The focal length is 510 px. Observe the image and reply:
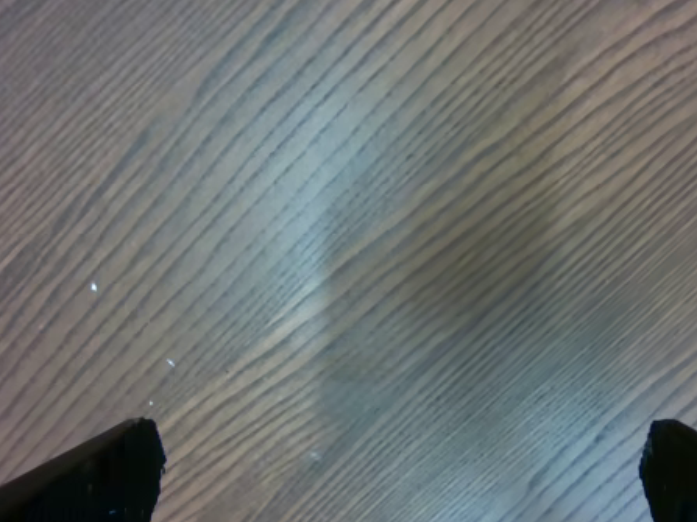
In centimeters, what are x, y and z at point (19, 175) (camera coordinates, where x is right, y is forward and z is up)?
(-17.3, 28.2, 4.5)

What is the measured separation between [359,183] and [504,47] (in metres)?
0.101

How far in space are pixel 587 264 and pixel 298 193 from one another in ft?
0.519

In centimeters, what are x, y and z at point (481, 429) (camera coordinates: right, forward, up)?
(7.4, 27.7, -9.4)

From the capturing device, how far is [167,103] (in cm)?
27.0

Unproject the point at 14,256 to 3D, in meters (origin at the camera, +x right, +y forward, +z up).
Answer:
(-0.179, 0.288, 0.003)

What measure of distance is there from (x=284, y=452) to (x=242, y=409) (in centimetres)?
3.4

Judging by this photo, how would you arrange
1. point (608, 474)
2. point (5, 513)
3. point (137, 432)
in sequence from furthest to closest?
1. point (608, 474)
2. point (137, 432)
3. point (5, 513)

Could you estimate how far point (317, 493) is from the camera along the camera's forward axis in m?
0.290

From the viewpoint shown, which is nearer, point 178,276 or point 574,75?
point 574,75

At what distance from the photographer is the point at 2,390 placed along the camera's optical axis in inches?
11.76

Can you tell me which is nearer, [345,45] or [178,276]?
[345,45]

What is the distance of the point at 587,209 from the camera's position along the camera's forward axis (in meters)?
0.257

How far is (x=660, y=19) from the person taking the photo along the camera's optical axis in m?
0.242

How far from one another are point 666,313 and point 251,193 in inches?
9.17

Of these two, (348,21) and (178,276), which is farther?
(178,276)

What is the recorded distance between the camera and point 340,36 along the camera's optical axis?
0.847ft

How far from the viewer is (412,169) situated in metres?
0.263

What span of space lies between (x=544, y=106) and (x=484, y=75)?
0.035 meters

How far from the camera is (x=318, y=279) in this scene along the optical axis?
275 mm

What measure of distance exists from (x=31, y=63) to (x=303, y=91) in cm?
14.0

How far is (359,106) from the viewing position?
0.858ft

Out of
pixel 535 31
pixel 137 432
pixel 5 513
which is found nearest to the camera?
pixel 5 513
